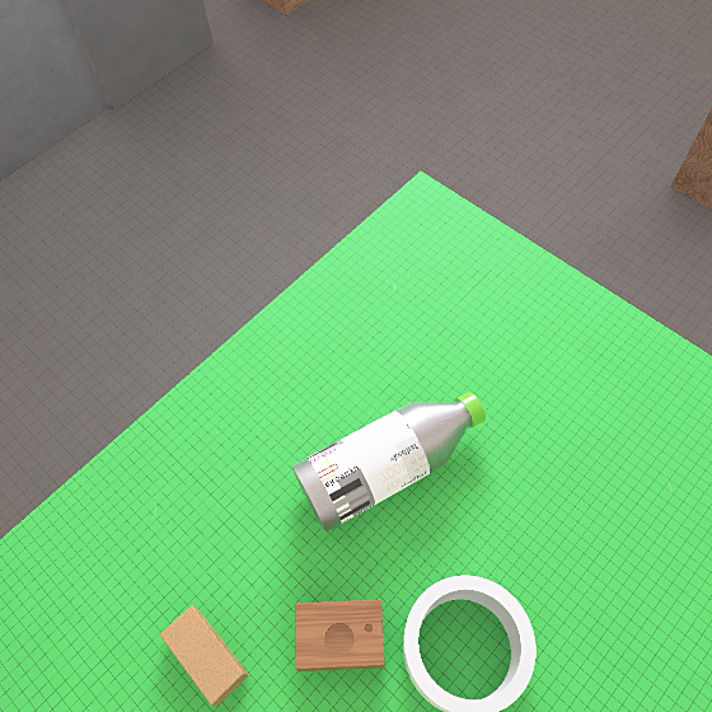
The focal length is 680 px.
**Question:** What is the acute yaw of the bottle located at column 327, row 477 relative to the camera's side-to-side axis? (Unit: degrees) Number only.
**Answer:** 29

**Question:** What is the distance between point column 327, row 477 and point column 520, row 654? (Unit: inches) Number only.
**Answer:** 7.7

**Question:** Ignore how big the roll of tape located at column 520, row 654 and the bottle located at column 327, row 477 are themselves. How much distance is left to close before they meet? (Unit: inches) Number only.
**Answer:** 3.2

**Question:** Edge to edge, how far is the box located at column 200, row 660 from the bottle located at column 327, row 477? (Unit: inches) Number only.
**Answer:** 4.6

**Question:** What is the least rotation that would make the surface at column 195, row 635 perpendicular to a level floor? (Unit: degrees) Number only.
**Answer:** 90

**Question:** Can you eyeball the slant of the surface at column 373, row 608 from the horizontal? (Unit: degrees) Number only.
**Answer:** 0

